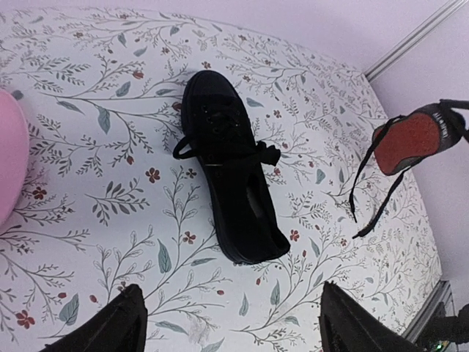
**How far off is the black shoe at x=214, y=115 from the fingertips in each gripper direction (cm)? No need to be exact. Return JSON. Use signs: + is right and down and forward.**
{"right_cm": -2, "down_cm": -3, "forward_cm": 22}

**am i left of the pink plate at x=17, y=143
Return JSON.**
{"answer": false}

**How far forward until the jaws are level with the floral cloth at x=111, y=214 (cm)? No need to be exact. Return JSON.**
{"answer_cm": 13}

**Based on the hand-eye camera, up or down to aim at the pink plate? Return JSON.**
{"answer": "up"}

